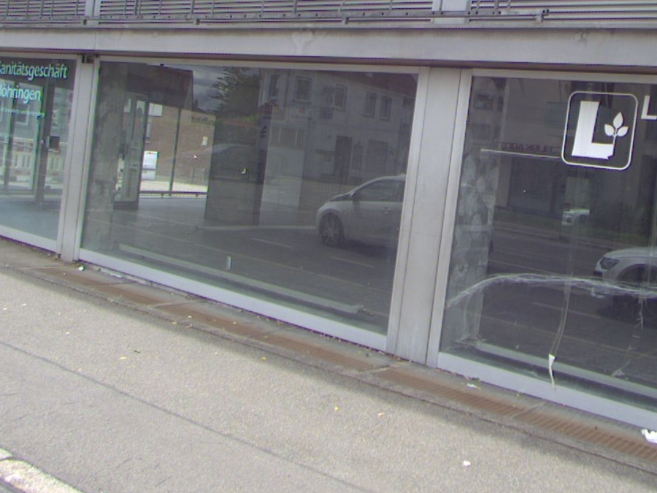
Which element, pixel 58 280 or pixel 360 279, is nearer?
pixel 58 280

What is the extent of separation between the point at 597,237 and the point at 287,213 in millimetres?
7530

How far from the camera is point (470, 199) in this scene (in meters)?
5.63

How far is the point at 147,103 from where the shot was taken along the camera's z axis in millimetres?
14127

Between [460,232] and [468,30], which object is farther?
[460,232]

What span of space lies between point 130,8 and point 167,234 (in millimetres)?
3877

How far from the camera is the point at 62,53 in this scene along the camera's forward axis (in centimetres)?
895

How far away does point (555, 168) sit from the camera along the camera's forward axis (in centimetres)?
1714

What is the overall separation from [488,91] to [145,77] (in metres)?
9.70

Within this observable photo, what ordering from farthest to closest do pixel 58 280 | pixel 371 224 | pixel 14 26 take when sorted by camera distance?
1. pixel 371 224
2. pixel 14 26
3. pixel 58 280

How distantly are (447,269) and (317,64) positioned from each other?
7.07 ft

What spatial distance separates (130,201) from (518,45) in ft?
35.5

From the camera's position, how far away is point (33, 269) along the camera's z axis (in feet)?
27.7

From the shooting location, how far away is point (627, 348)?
255 inches

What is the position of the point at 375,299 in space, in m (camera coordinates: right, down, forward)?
(0.51, 0.54, 7.63)

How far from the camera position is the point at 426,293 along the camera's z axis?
5658mm

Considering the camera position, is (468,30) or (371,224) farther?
(371,224)

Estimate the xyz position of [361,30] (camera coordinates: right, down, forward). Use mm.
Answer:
(261, -1632, 5598)

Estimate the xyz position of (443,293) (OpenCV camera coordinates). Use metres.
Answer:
(0.89, 0.35, 5.54)

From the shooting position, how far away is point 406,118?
12.2m

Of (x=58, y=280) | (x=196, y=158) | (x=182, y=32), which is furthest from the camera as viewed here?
(x=196, y=158)

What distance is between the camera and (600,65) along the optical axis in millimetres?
4351

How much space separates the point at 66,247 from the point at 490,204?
5.31 meters
